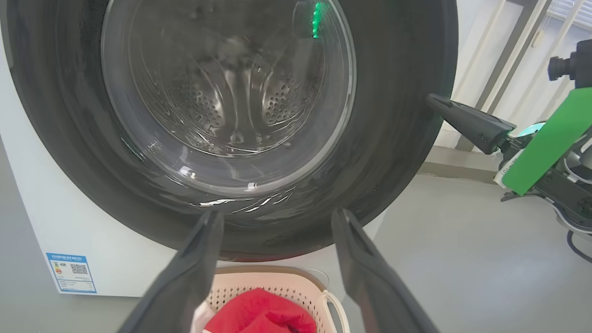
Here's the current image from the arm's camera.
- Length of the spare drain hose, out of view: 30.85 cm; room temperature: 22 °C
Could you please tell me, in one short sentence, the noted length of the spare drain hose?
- The spare drain hose is noted as 30.85 cm long.
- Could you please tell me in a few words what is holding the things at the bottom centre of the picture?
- A pale pink laundry basket
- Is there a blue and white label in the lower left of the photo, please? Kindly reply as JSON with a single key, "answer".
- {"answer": "yes"}
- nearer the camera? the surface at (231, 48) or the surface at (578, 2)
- the surface at (231, 48)
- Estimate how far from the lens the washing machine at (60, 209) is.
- 0.397 metres
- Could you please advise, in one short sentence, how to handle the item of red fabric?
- Pinch a fold of the soft fabric gently and lift it slowly so that it doesn't snag.
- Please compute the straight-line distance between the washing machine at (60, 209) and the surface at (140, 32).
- 0.292 metres
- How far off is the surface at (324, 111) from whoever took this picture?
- 0.380 metres
